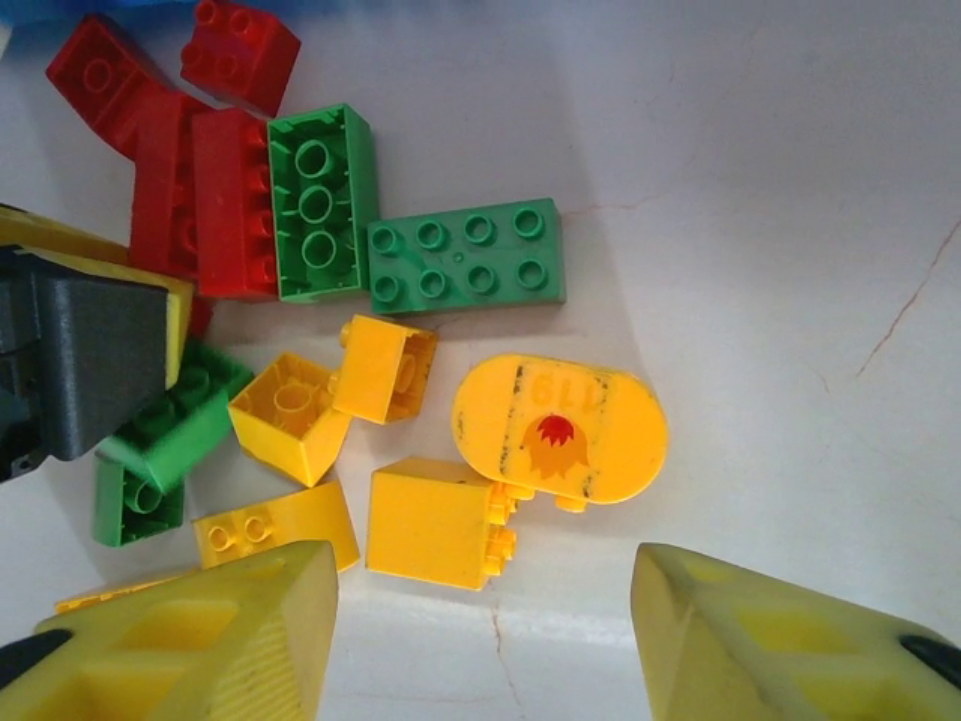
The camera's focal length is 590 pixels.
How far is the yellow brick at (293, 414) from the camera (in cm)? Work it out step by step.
Real span ≈ 3.9 cm
Opposite edges: (245, 388), (342, 441)
Span in pixels = √((342 - 245)² + (441 - 388)²) = 111 px
Distance from the camera = focal length × real span / span in pixels = 590 × 3.9 / 111 = 20.7 cm
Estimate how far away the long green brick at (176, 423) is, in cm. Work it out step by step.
Real span ≈ 5.1 cm
Opposite edges: (134, 474), (232, 359)
Span in pixels = √((232 - 134)² + (474 - 359)²) = 151 px
Distance from the camera = focal length × real span / span in pixels = 590 × 5.1 / 151 = 19.9 cm
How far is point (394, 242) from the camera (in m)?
0.191
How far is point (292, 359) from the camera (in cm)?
21.6
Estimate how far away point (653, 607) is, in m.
0.085
